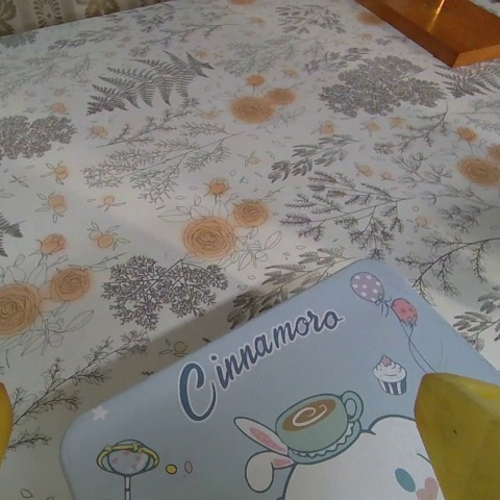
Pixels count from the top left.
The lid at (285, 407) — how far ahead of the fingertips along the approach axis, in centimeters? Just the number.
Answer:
4.9
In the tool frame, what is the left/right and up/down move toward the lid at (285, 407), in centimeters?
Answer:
right 3.1, then down 5.5
